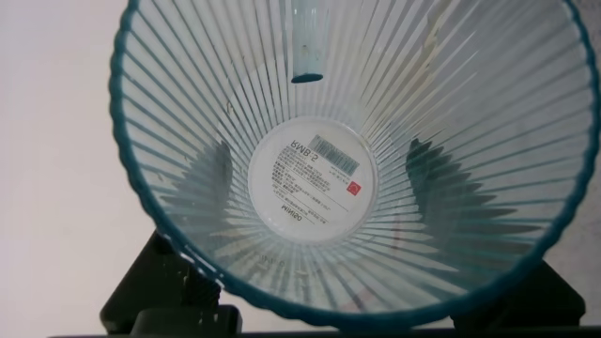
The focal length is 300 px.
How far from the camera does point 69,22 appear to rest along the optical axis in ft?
0.84

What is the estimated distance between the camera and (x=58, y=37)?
25.4 cm

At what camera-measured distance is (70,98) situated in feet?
0.81
